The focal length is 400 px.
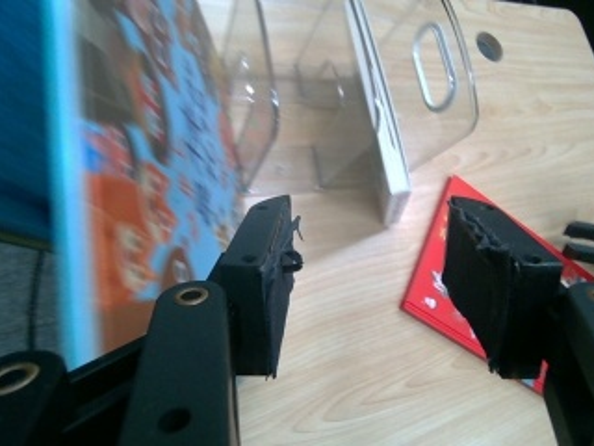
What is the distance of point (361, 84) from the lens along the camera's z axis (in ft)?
1.032

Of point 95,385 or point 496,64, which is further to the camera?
point 496,64

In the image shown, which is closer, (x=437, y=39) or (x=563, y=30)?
(x=437, y=39)

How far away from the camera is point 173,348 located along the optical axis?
0.061m

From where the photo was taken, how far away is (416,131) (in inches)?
14.71

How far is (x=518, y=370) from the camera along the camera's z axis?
7.7cm

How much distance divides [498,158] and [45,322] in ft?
2.958

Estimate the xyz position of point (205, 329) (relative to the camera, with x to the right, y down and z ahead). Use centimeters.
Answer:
(-1.4, 1.7, 6.4)

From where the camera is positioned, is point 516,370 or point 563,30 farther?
point 563,30

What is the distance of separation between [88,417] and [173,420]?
1.8 centimetres

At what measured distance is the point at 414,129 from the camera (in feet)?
1.237

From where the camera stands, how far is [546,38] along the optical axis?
618 millimetres

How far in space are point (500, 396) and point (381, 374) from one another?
14.6 centimetres

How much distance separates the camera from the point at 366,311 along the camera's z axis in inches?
15.22

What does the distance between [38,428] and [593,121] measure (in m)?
0.766

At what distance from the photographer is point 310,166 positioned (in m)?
0.408

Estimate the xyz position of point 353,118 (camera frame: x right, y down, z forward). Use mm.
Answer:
(47, -87, 331)
